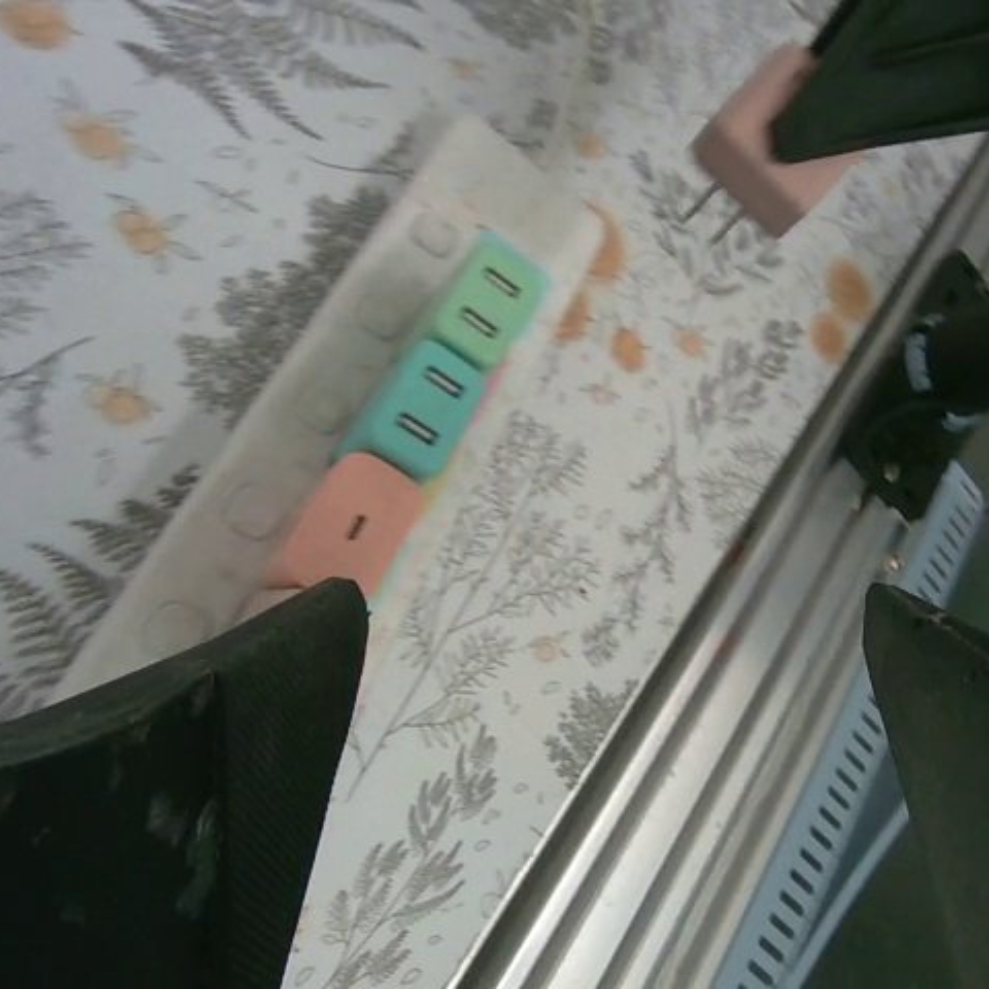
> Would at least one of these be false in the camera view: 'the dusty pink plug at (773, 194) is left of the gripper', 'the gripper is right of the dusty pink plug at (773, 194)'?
yes
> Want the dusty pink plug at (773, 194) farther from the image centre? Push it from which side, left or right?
left
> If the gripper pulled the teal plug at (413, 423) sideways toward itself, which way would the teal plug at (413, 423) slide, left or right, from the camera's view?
right
